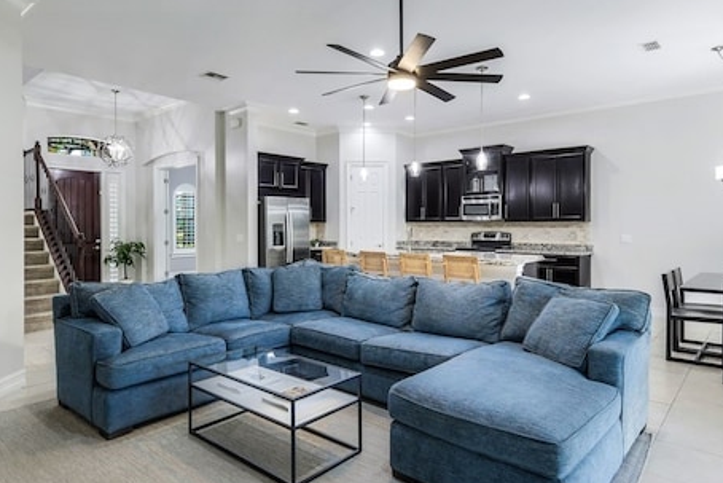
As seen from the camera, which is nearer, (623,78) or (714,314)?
(714,314)

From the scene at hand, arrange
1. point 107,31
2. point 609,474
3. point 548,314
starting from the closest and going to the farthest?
1. point 609,474
2. point 548,314
3. point 107,31

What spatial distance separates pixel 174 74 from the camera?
5.49m

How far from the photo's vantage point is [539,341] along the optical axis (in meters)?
2.89

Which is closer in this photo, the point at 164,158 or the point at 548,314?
the point at 548,314

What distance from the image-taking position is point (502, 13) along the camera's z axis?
376 cm

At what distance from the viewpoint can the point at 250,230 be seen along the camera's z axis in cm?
727

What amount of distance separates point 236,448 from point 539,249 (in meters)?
5.85

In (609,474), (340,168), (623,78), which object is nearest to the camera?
(609,474)

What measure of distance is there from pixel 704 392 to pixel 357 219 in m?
5.92

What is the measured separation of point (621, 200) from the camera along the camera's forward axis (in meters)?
6.58

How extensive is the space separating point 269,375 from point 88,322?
137 centimetres

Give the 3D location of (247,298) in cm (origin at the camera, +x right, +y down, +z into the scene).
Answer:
(-105, 53, 434)

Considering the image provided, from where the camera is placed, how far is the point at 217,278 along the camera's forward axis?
419cm

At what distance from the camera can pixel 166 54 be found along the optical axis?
4857mm

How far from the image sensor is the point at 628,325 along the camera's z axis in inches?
112

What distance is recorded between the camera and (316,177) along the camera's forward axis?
857 centimetres

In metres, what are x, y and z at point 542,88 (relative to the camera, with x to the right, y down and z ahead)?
(2.35, -1.98, 5.86)

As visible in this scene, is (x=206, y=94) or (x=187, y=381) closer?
(x=187, y=381)

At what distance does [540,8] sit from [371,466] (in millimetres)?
3600

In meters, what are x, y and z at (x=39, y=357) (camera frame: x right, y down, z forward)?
(-3.15, 1.13, 4.68)

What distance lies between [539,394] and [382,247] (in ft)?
21.3

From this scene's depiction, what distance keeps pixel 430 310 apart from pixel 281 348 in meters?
1.30
